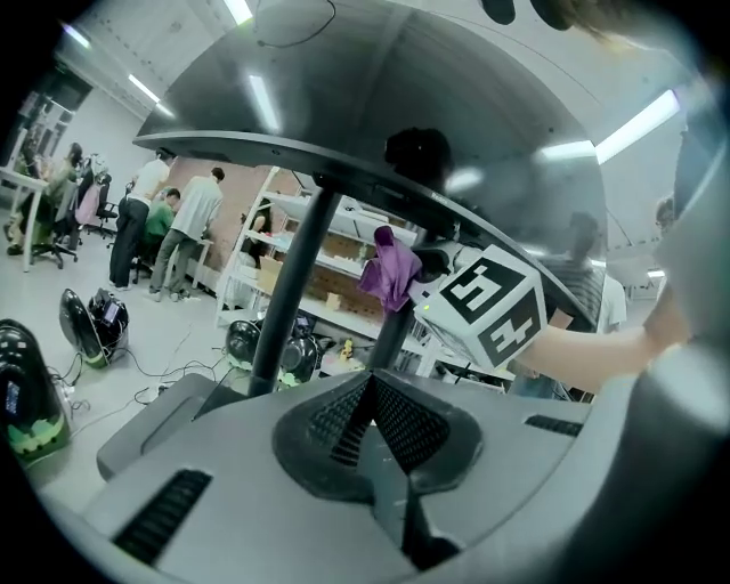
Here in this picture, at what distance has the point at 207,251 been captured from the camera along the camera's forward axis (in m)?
2.091

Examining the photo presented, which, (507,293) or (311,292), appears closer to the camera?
(507,293)

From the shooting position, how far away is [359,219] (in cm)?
137.0

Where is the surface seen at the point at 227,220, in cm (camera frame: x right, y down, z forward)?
(-222.4, -105.9, 222.6)

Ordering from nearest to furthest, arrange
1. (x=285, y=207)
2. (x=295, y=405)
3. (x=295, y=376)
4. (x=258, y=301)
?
(x=295, y=405), (x=295, y=376), (x=285, y=207), (x=258, y=301)

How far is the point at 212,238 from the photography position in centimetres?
221.7

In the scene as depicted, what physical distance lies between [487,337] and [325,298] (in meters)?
2.037

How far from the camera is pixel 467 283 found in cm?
12.7

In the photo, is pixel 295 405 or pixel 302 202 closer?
pixel 295 405

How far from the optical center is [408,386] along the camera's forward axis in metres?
0.083

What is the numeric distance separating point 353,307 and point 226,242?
87.77 inches

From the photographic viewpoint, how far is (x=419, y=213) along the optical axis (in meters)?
0.223

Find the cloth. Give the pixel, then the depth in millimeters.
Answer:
(391, 272), 216 millimeters

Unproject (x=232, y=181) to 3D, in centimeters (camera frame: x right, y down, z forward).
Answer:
(-233.4, -182.4, 227.0)

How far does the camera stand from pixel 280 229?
2.093 m

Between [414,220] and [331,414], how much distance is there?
0.846 feet

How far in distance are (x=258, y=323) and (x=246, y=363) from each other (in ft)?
1.026

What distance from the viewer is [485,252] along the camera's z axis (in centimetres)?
13.4
